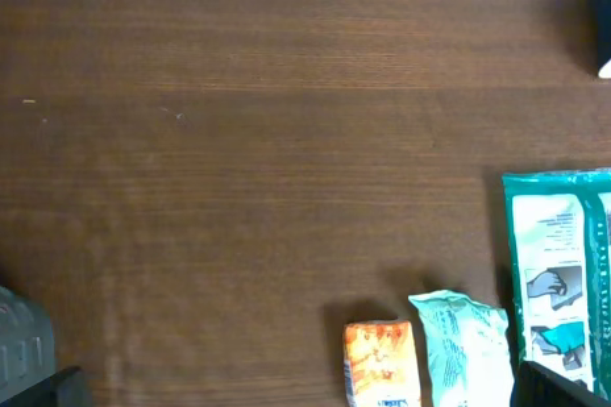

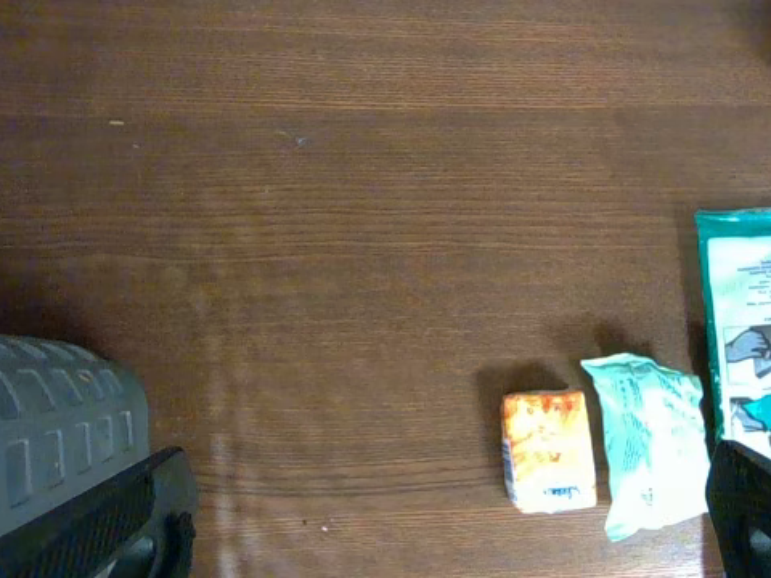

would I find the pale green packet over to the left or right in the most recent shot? Right.
